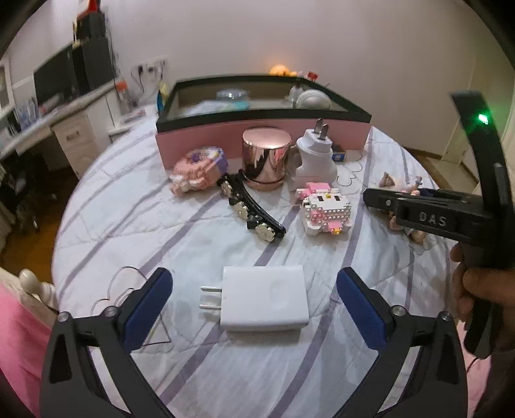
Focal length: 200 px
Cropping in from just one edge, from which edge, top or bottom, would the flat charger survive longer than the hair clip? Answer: top
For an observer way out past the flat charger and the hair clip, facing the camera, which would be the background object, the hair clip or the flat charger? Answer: the flat charger
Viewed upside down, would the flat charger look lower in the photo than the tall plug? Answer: no
